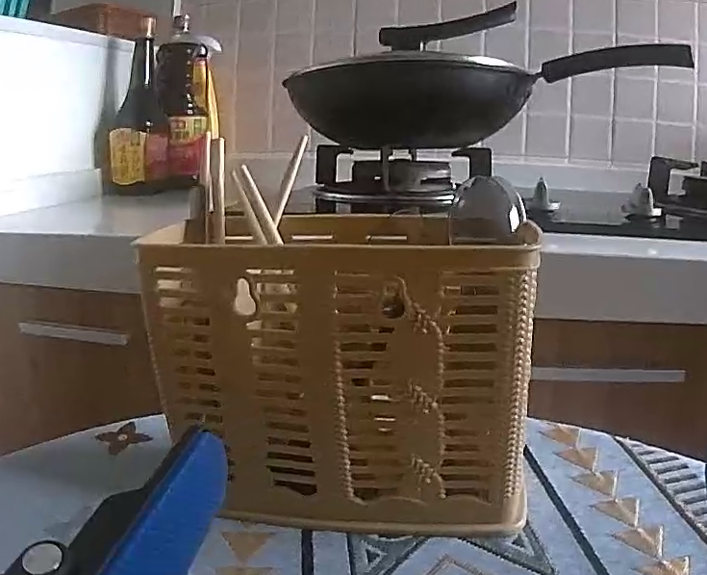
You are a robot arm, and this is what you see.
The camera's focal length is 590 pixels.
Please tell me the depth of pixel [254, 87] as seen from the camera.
104.2 cm.

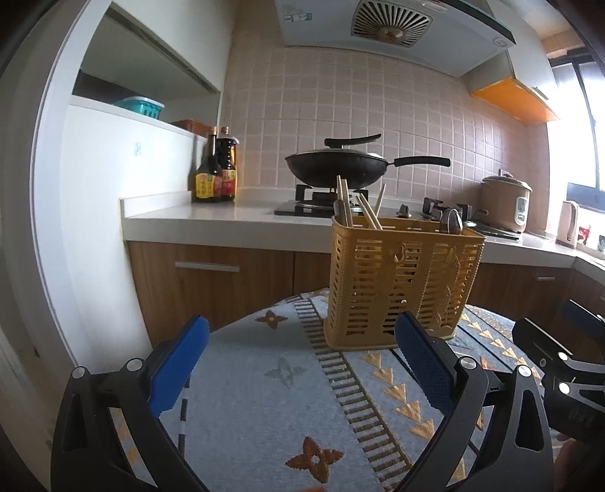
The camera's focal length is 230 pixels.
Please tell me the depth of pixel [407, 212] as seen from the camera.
52.1 cm.

